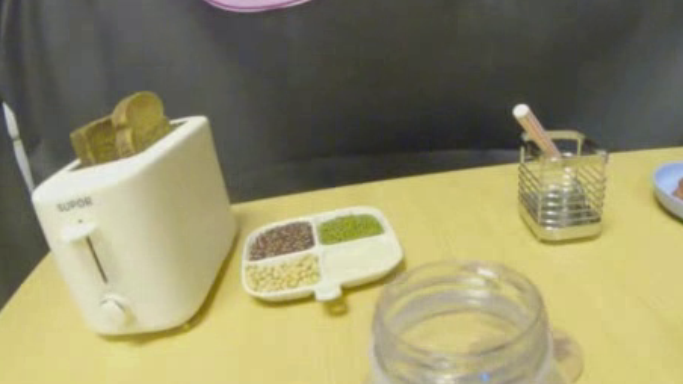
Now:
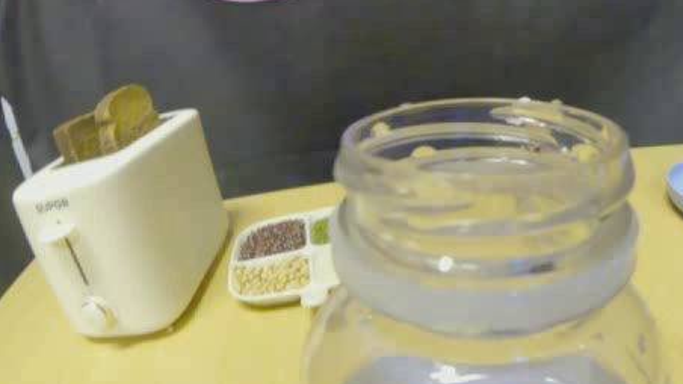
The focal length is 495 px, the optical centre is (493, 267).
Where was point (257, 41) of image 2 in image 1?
[259, 51]
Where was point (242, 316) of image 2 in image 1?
[256, 312]
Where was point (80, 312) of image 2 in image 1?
[98, 310]
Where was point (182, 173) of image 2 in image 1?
[196, 176]
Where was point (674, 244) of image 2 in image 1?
[661, 239]
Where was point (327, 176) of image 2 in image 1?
[329, 182]
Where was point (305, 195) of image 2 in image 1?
[310, 200]
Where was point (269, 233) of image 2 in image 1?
[278, 235]
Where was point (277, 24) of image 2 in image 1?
[277, 34]
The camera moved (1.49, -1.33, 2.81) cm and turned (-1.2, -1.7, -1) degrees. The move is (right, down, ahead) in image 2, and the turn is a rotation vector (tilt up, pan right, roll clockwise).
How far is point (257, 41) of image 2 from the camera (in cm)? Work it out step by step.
Same point in image 1: (259, 51)
Lens distortion: too large to triangulate
Depth by eye ≈ 57.7 cm
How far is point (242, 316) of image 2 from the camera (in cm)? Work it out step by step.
Same point in image 1: (256, 312)
Lens distortion: too large to triangulate
Depth by eye ≈ 37.3 cm
